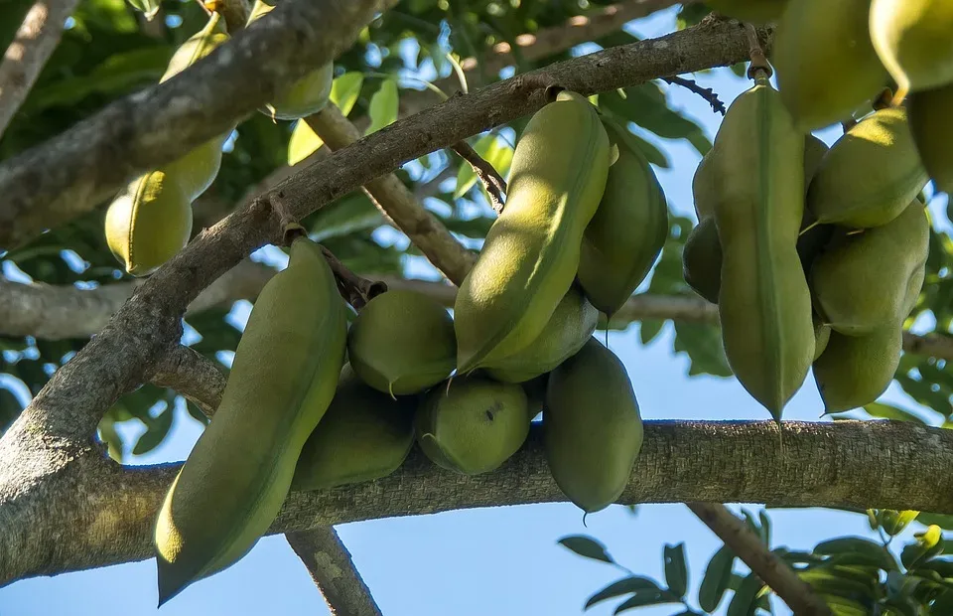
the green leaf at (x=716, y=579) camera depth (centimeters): 101
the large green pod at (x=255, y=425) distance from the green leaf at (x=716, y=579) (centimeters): 44
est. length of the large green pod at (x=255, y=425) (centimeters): 17
